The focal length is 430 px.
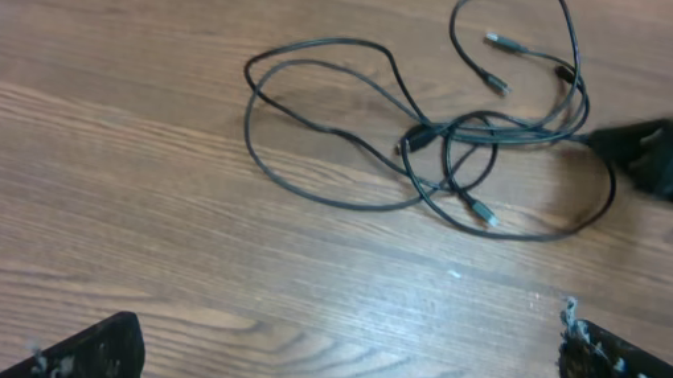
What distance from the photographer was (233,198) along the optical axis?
0.414m

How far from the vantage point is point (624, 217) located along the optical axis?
1.386ft

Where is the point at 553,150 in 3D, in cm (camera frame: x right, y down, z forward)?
(23.2, -4.2, 44.7)

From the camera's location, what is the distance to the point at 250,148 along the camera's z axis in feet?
1.388

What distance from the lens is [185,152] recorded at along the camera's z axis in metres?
0.429

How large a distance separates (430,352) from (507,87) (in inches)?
11.59

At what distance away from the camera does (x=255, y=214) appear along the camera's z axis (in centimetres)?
41.0

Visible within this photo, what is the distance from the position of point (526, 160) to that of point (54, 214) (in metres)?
0.462

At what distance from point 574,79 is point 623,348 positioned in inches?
18.89

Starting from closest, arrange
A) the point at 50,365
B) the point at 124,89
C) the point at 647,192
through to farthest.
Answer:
the point at 50,365
the point at 647,192
the point at 124,89

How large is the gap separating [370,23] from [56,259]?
399 mm

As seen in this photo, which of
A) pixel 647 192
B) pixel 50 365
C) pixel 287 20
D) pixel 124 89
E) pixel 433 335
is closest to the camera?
pixel 50 365

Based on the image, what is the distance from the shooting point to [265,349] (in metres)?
0.367

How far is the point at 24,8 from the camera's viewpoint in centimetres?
48.4

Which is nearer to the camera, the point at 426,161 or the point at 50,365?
the point at 50,365

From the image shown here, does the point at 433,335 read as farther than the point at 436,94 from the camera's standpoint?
No

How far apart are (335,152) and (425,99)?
11.7 cm

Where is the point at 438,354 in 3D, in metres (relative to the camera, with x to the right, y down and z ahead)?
(0.089, 0.144, 0.370)

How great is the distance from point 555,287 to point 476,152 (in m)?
0.152

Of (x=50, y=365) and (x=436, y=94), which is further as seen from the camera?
(x=436, y=94)

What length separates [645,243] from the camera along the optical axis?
0.413 meters

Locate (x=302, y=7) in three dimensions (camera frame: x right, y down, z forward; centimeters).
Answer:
(-3.9, -21.2, 50.1)

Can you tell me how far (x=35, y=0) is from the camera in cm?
48.9
